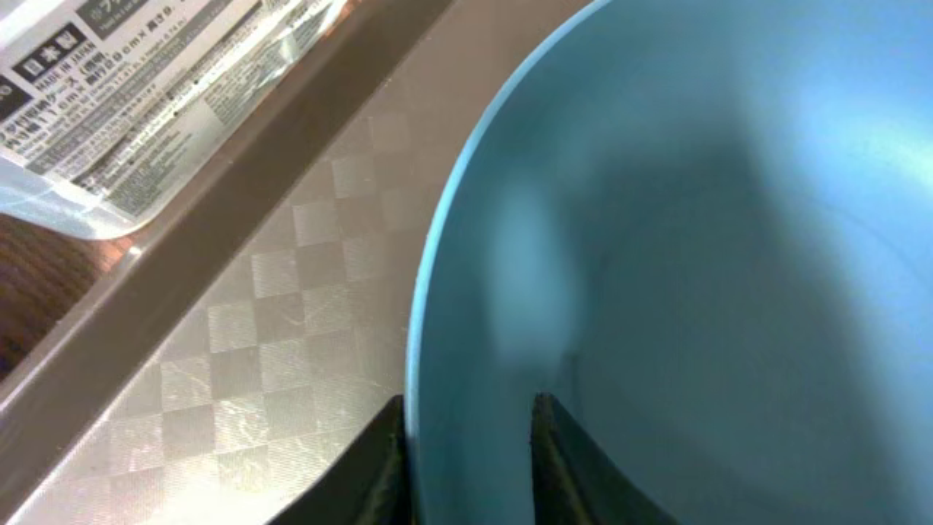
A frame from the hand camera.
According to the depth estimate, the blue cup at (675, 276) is 12.6 centimetres from the camera.
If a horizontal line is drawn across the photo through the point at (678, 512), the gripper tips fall above it.
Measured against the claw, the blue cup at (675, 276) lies right.
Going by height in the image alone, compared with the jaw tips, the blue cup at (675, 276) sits higher.
